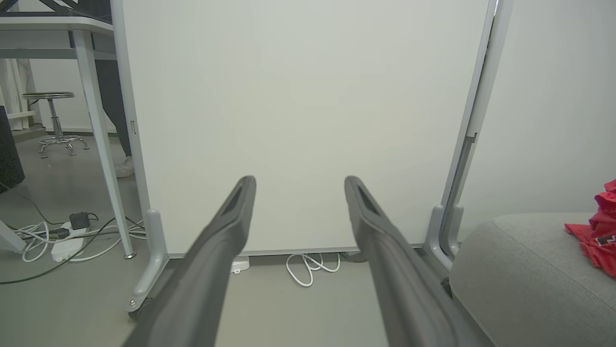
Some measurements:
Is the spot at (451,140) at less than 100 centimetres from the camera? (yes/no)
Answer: yes
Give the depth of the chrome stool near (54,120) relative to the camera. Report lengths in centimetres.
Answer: It's 222.4 centimetres away.
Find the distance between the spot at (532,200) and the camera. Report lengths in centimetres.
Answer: Approximately 89.2 centimetres.
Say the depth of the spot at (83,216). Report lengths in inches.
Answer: 38.2 inches or so.
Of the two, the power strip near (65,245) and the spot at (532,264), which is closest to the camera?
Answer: The spot at (532,264), by the look of it.
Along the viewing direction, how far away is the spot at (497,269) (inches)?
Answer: Depth: 19.8 inches.
